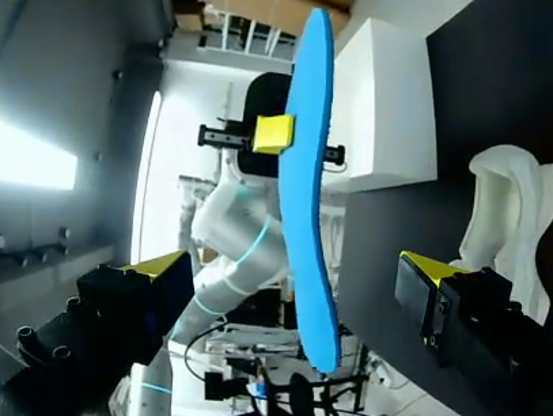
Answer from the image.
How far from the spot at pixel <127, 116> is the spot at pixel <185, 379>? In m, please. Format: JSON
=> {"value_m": 4.88}
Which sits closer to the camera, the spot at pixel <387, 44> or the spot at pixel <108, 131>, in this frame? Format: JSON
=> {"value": "spot at pixel <387, 44>"}
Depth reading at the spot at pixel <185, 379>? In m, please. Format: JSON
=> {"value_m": 4.47}
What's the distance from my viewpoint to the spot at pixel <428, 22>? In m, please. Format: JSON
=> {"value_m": 1.42}
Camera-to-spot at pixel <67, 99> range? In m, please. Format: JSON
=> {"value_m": 2.86}
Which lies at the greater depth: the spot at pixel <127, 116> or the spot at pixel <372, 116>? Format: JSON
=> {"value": "spot at pixel <127, 116>"}
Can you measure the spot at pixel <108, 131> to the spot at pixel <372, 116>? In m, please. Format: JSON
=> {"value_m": 5.23}
